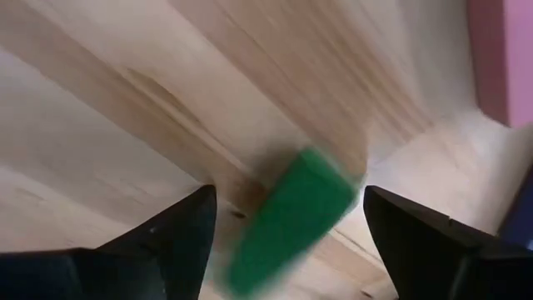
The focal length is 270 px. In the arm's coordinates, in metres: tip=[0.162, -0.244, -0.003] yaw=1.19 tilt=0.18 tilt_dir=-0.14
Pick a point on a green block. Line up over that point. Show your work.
Green block: pixel (286, 221)
Going straight down, the gripper lands at: (298, 196)
Offset right in the picture: about -0.005 m
Offset up in the picture: about -0.012 m
Picture right, in the arm's axes = (cos(yaw), sin(yaw)) = (cos(1.19), sin(1.19)) = (0.372, 0.928)
Picture up, in the arm's axes = (-sin(yaw), cos(yaw)) = (-0.928, 0.372)
Move = offset right * picture right + offset up * picture up = -0.005 * (0.372, 0.928) + (-0.012) * (-0.928, 0.372) = (0.009, -0.009) m
Target = tip + move = (0.162, -0.244) + (0.009, -0.009) = (0.171, -0.253) m
Distance to move = sqrt(0.009^2 + (-0.009)^2) = 0.013 m
Already lined up (within 0.02 m)? 0.013 < 0.02, so yes
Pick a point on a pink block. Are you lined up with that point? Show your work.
Pink block: pixel (504, 57)
Going straight down, the gripper lands at: (298, 196)
Offset right in the picture: about 0.054 m
Offset up in the picture: about 0.055 m
Picture right, in the arm's axes = (cos(yaw), sin(yaw)) = (cos(1.19), sin(1.19)) = (0.372, 0.928)
Picture up, in the arm's axes = (-sin(yaw), cos(yaw)) = (-0.928, 0.372)
Move = offset right * picture right + offset up * picture up = 0.054 * (0.372, 0.928) + 0.055 * (-0.928, 0.372) = (-0.031, 0.071) m
Target = tip + move = (0.162, -0.244) + (-0.031, 0.071) = (0.131, -0.173) m
Distance to move = sqrt((-0.031)^2 + 0.071^2) = 0.077 m
Lined up (within 0.02 m)? 0.077 >= 0.02, so no
